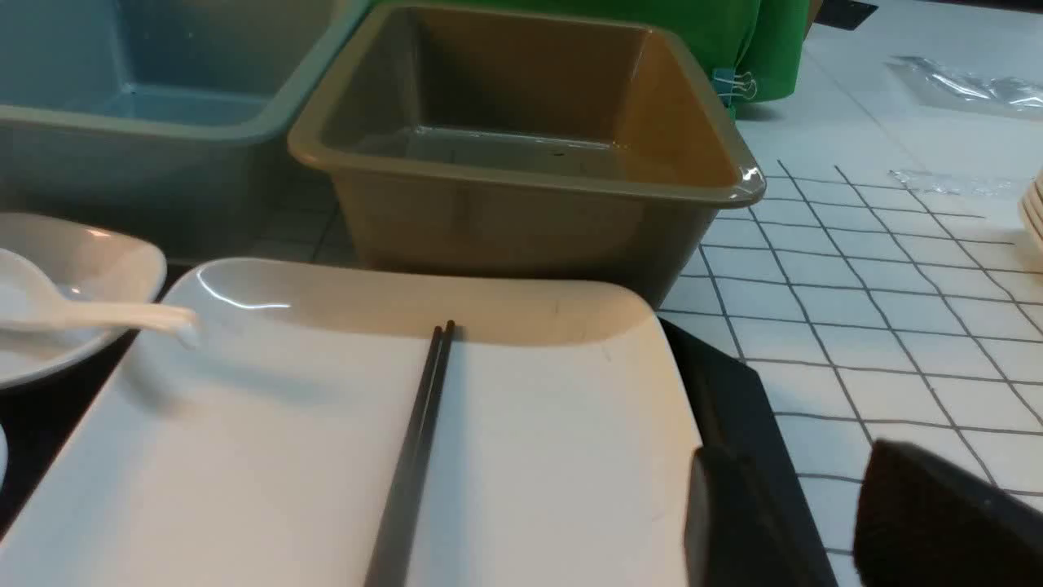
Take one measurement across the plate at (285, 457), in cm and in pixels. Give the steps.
True span ≈ 24.8 cm
Edge pixels: (80, 422), (694, 422)
Apparent span = 694 - 80 = 614 px
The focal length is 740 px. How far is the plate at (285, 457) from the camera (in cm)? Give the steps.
Depth = focal length · true span / apparent span = 740 · 24.8 / 614 = 29.9 cm
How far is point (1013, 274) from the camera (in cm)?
50.1
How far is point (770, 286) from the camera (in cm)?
45.4
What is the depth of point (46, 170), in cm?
36.2
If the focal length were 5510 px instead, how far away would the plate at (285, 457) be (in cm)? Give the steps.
Depth = focal length · true span / apparent span = 5510 · 24.8 / 614 = 222.6 cm
